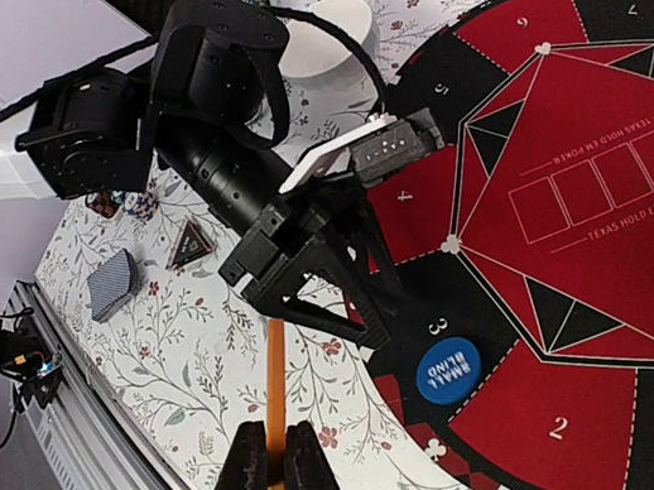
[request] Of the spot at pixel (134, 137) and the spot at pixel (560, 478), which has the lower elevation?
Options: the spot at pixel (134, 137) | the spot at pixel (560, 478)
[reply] the spot at pixel (560, 478)
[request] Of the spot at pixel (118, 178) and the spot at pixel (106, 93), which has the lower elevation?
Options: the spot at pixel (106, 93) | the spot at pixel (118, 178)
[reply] the spot at pixel (118, 178)
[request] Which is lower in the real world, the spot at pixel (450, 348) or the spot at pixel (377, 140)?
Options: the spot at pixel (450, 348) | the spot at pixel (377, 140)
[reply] the spot at pixel (450, 348)
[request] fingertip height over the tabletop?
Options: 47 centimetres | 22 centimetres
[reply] 22 centimetres
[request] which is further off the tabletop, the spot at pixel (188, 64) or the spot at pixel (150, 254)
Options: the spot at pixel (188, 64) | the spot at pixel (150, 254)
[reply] the spot at pixel (188, 64)
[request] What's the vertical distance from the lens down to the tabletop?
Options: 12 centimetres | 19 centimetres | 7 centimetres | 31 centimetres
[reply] 31 centimetres
